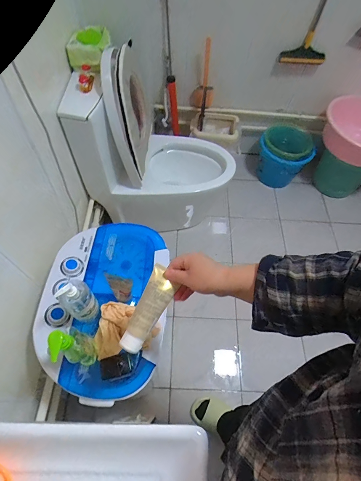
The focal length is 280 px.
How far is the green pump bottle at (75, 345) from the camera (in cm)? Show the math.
Endpoints: (47, 348), (95, 349)
Real span: about 10.7 cm
Span in the image = sqrt((95 - 47)^2 + (349 - 348)^2) = 48 px
Depth = focal length * real span / span in the image = 280 * 10.7 / 48 = 62.4 cm
